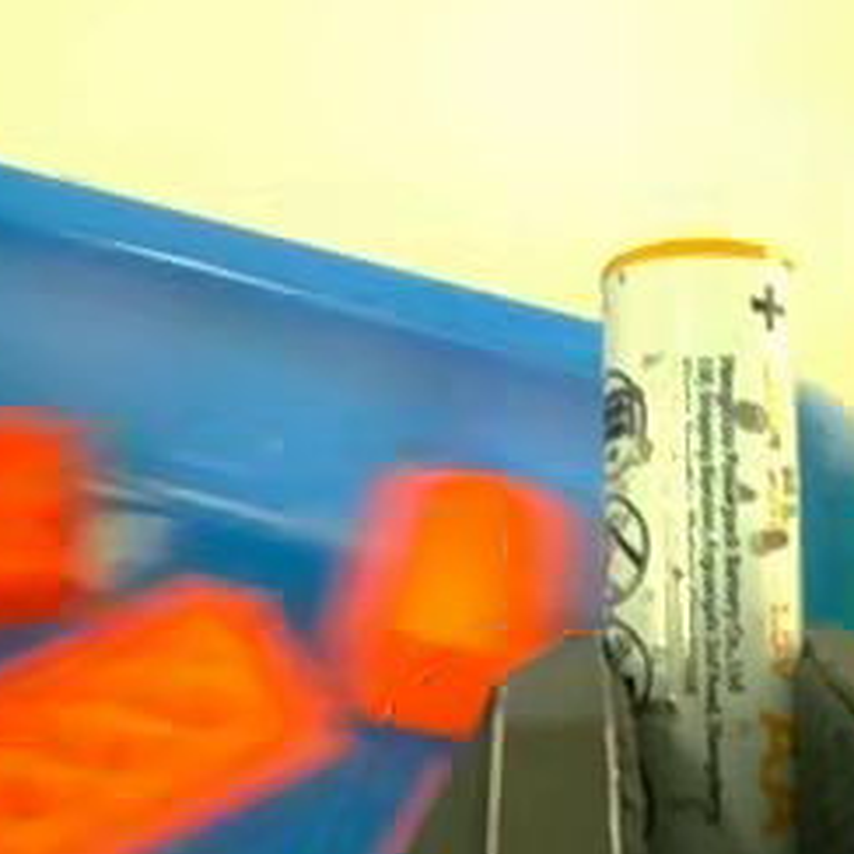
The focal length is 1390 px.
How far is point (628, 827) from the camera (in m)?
0.072
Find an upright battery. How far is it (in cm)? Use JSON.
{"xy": [698, 558], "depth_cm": 9.2}
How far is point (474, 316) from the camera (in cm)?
21.0
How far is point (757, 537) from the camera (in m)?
0.093
